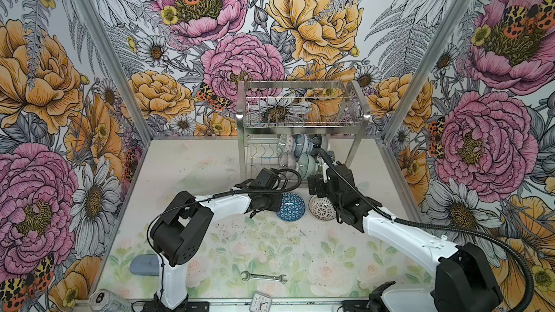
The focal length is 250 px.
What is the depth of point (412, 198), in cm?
108.6
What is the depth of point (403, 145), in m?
1.16
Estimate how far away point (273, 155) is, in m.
1.12
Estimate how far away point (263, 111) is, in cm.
114.7
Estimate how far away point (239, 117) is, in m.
0.74
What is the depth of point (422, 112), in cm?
102.2
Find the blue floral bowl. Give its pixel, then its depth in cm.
(301, 139), 113.5 cm
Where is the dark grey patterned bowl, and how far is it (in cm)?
(316, 142), 114.1 cm
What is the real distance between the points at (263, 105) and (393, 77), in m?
0.55
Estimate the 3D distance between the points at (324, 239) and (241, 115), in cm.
54.3
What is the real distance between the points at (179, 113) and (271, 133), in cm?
49.4
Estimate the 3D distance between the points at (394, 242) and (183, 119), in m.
0.98
